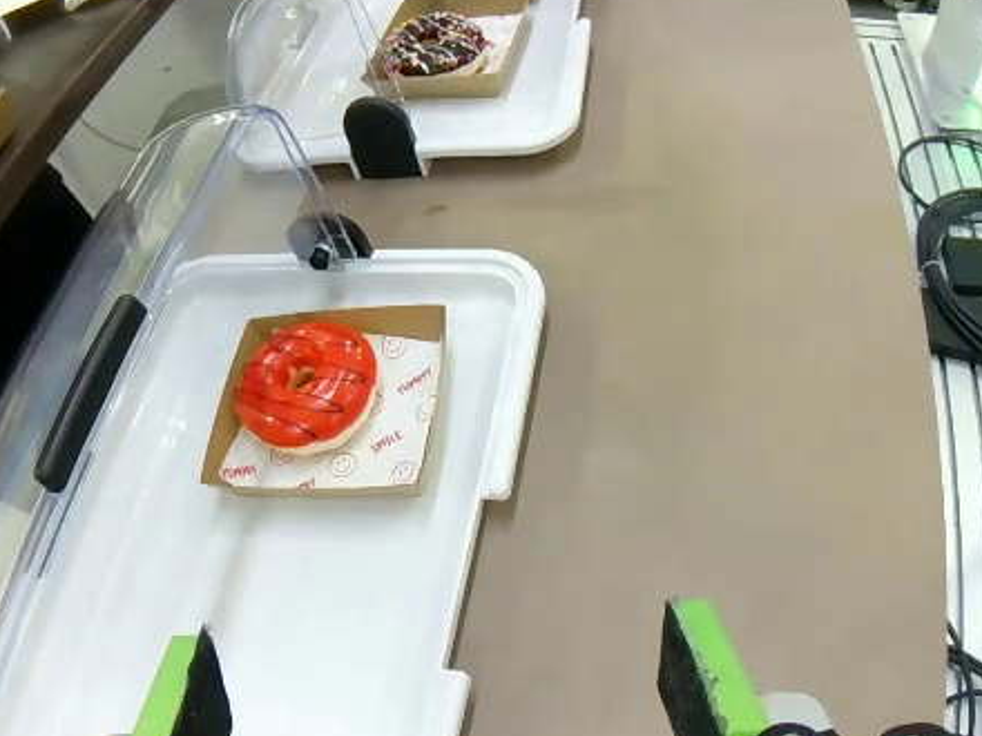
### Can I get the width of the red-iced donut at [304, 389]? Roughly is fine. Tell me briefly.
About 3 in, judging by the image.

